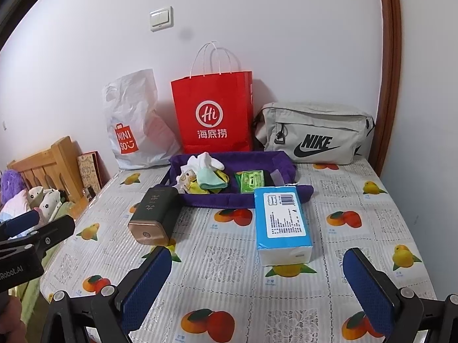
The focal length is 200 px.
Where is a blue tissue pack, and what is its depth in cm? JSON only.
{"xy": [283, 240], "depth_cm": 31.6}
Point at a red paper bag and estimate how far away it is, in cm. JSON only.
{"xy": [214, 106], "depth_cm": 55.0}
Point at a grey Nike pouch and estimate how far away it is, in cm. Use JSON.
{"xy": [325, 133], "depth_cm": 56.5}
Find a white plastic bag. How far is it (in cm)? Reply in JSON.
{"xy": [142, 142], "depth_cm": 53.7}
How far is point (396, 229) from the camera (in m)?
0.387
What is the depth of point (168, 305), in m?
0.272
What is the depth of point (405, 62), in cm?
44.5
